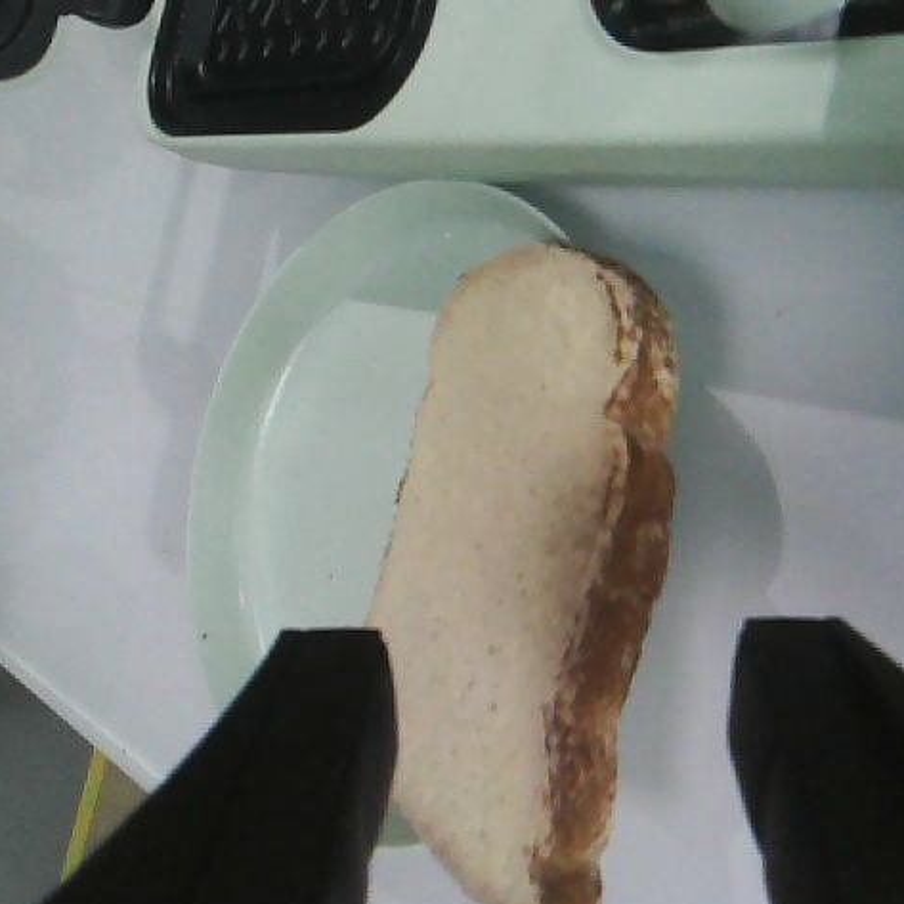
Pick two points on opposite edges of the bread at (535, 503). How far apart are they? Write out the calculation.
True size ≈ 13.3 cm
Edges: (462, 881), (584, 253)
Size in the image = √((584 - 462)² + (881 - 253)²) = 640 px
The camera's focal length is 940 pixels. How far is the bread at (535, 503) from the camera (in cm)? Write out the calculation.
Distance from the camera = focal length × true size / size in the image = 940 × 13.3 / 640 = 19.5 cm
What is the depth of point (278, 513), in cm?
32.4
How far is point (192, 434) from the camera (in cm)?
37.7
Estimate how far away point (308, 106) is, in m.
0.254
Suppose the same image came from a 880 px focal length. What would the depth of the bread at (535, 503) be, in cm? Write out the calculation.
Distance from the camera = focal length × true size / size in the image = 880 × 13.3 / 640 = 18.3 cm
